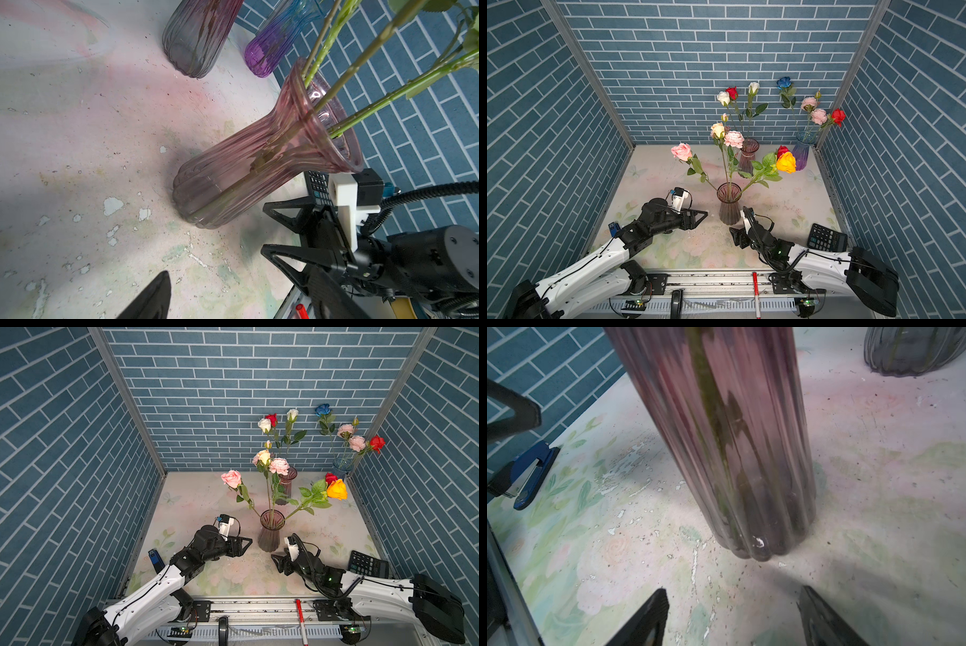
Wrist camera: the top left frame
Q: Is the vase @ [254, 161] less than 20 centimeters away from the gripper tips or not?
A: yes
